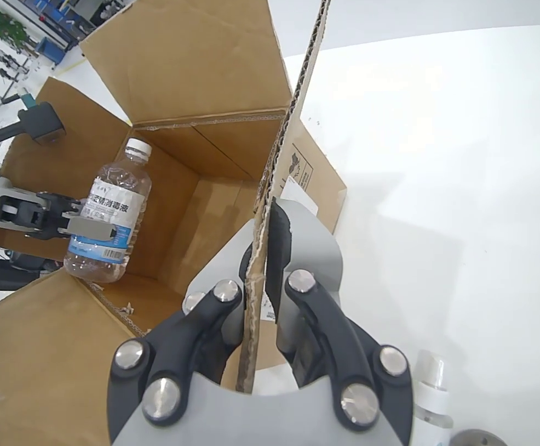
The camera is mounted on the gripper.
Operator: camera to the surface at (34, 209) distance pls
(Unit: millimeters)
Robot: 256
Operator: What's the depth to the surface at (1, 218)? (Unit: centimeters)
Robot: 25.3
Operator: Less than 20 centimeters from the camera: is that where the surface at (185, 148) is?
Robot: no
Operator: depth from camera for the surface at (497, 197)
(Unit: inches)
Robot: 10.5
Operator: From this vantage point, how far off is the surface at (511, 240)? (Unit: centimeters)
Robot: 24.8
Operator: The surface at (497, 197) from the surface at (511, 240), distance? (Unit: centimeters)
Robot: 4.7
